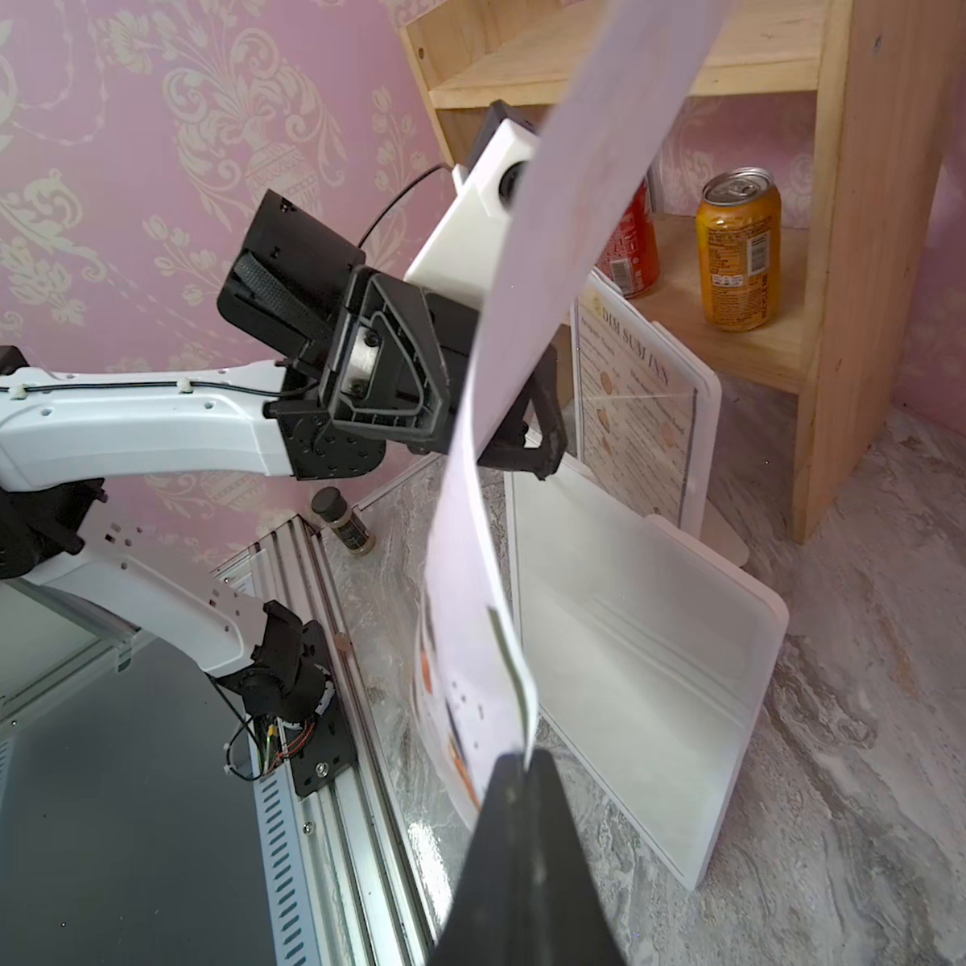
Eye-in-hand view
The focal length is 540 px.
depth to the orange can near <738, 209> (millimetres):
421
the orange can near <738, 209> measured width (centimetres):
6.3
